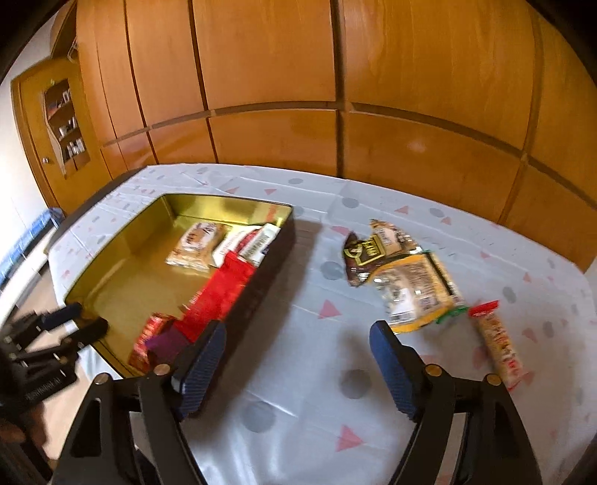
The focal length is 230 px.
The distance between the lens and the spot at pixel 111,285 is 28.5cm.
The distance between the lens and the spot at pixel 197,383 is 7.6cm.
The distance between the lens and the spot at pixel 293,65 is 34.4cm.
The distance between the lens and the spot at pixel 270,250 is 24.6cm.
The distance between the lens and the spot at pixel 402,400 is 7.1cm.
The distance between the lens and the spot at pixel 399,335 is 22.2cm.
